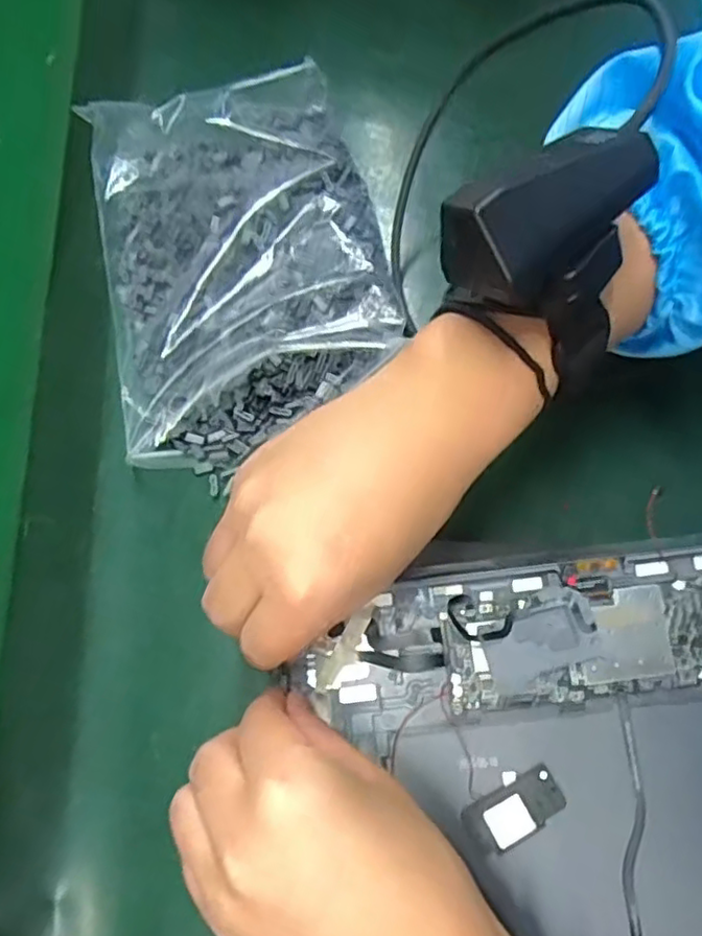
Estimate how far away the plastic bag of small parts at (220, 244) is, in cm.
35.0
